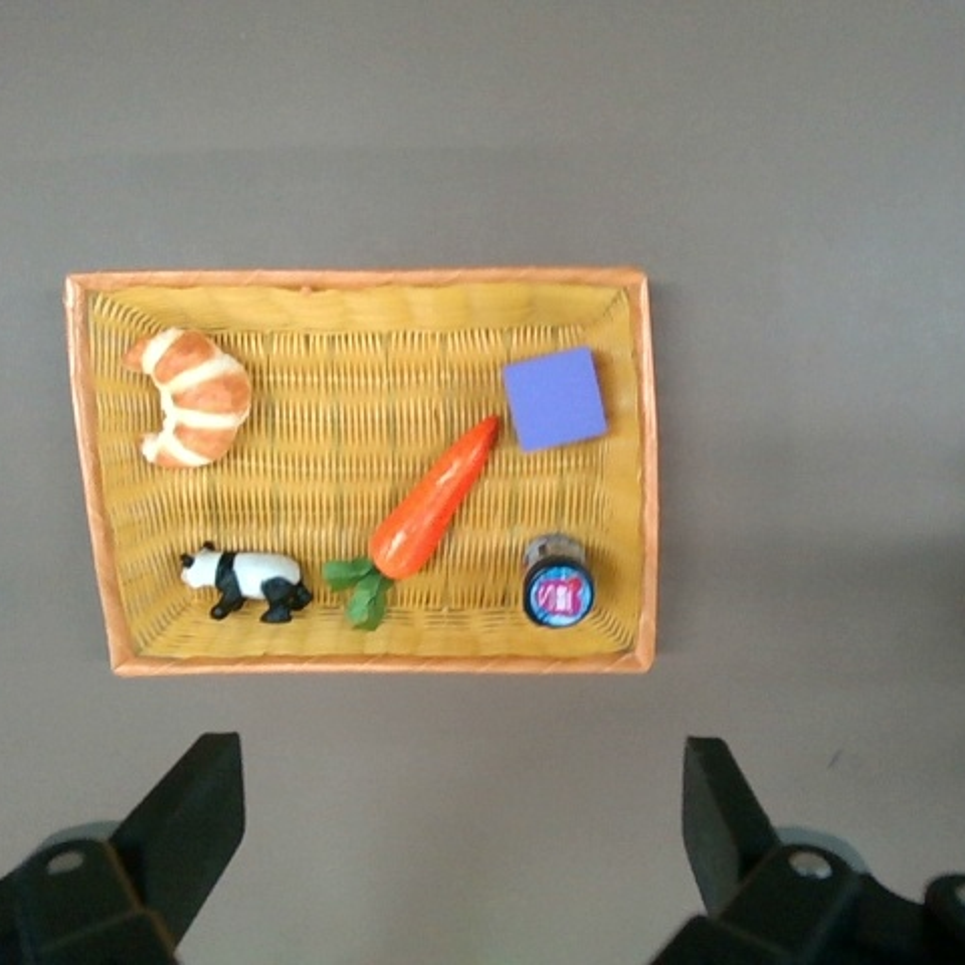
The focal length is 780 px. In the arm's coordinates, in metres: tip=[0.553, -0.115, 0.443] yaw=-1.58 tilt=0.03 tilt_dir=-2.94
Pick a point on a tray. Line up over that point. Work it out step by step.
Tray: at (652, 483)
Where the gripper would land: (494, 504)
Error right in the image ≈ 0.111 m
Error up in the image ≈ 0.020 m
Image right, in the arm's axes = (cos(yaw), sin(yaw)) = (cos(-1.58), sin(-1.58)) = (-0.009, -1.000)
Image up, in the arm's axes = (-sin(yaw), cos(yaw)) = (1.000, -0.009)
Move = error right × image right + error up × image up = 0.111 × (-0.009, -1.000) + 0.020 × (1.000, -0.009) = (0.019, -0.111) m
Goal = tip + move = (0.553, -0.115) + (0.019, -0.111) = (0.572, -0.226) m
Length of the move = √(0.019² + (-0.111)²) = 0.113 m
Lined up already (within 0.02 m)? 0.113 ≥ 0.02, so no
